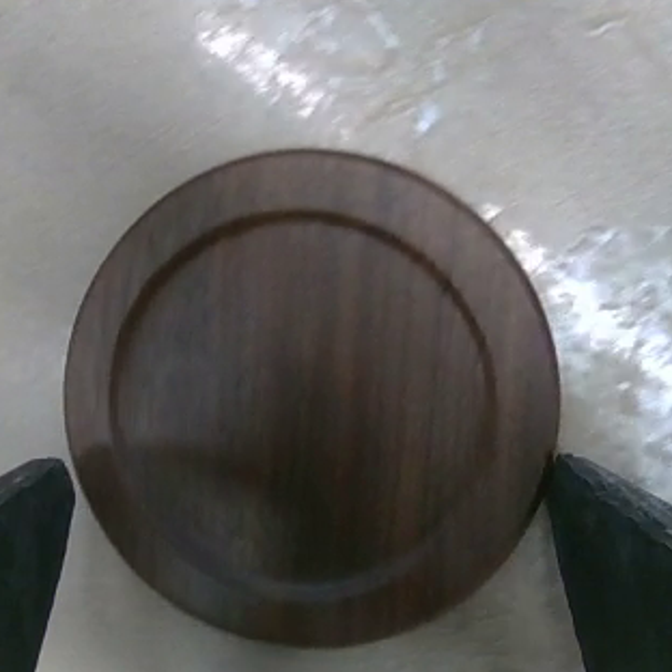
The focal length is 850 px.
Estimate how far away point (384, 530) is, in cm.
15.2
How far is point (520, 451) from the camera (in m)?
0.150
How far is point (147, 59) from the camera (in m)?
0.158
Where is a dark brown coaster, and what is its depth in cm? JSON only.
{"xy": [311, 397], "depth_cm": 15.2}
